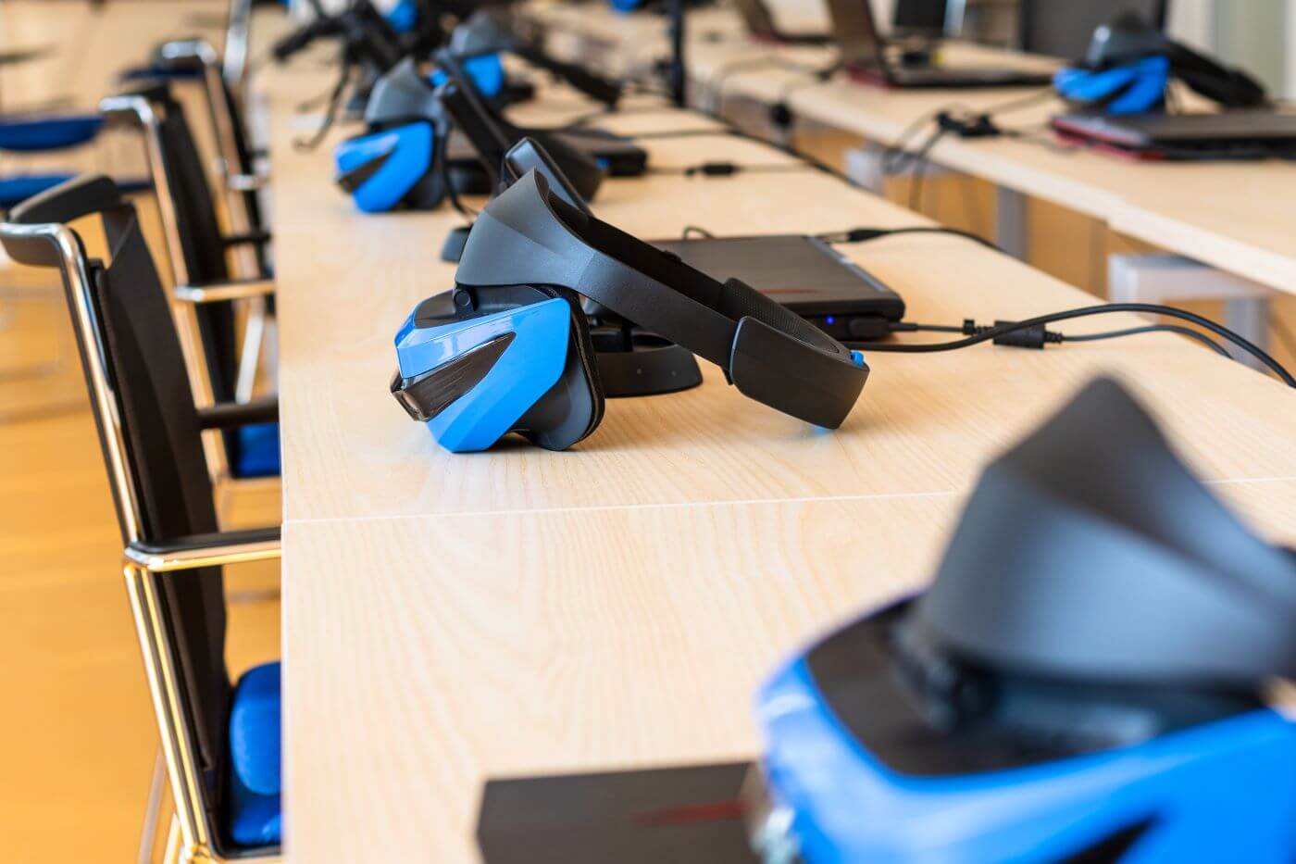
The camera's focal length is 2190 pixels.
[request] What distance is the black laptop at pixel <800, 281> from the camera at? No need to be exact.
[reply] 1.6 m
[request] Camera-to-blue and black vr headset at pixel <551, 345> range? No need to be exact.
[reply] 1.3 m
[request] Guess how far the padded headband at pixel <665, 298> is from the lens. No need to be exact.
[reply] 1.3 m
